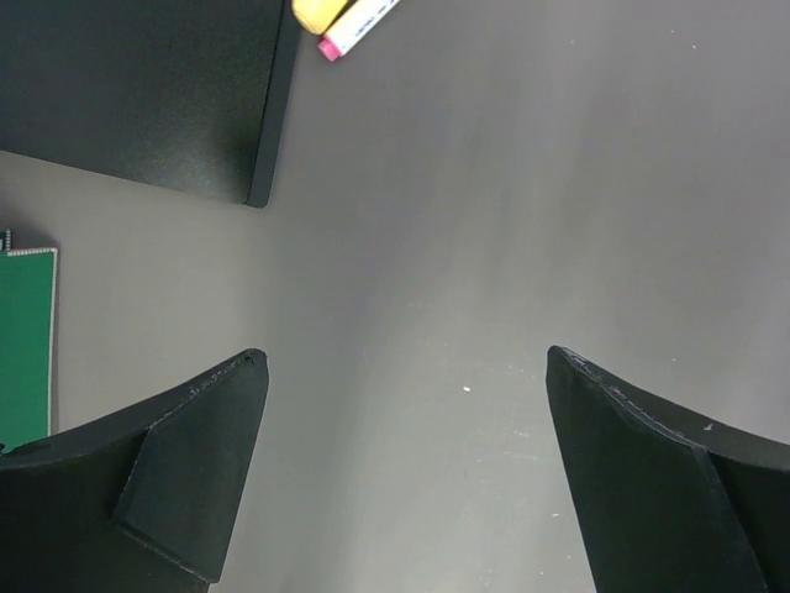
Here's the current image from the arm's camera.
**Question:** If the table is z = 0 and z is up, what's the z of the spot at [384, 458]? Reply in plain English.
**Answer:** Relative to the table, the height of the spot at [384, 458] is 0.0 centimetres.

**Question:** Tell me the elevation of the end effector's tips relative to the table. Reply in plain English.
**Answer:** The tool tip's height over the table is 13.2 centimetres.

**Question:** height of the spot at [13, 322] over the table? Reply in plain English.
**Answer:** The spot at [13, 322] is 2.6 centimetres above the table.

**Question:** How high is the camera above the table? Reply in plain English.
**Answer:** The lens's height over the table is 26.9 centimetres.

